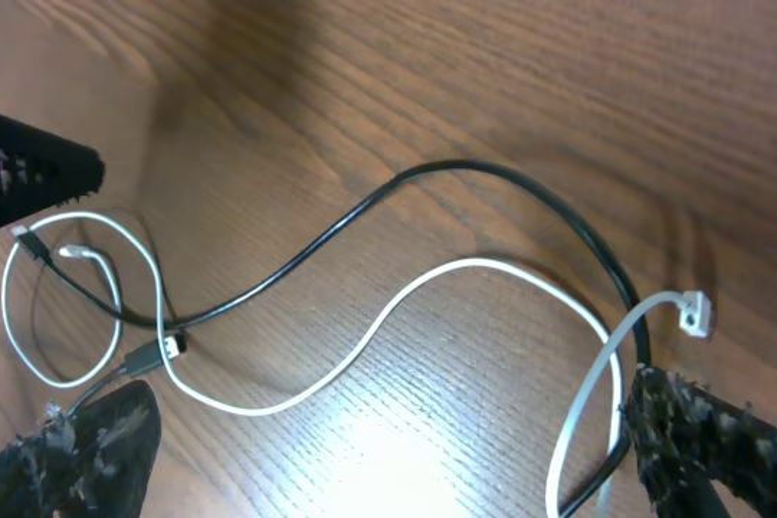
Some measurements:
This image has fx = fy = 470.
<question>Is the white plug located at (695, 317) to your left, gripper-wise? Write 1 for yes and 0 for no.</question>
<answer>0</answer>
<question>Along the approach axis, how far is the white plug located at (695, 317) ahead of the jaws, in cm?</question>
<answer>8.7cm</answer>
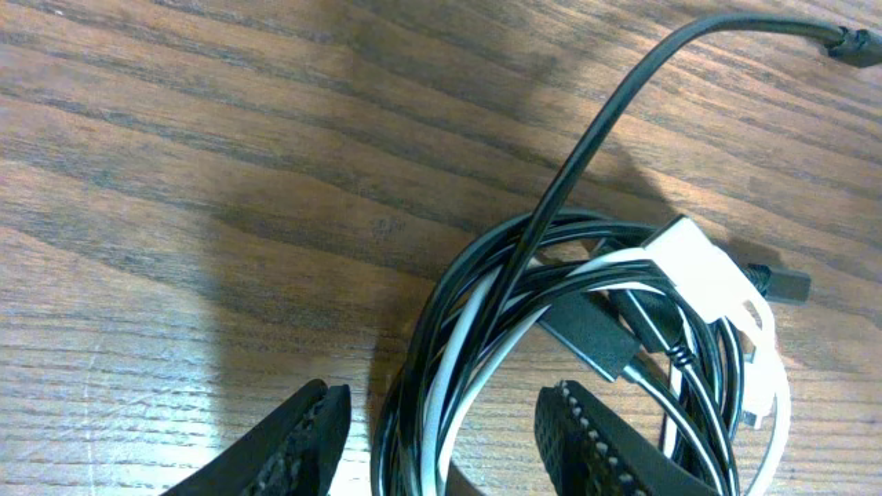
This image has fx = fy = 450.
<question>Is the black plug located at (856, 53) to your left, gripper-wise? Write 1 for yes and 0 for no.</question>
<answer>0</answer>
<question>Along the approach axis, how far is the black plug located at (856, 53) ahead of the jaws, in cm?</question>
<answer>9.2cm</answer>
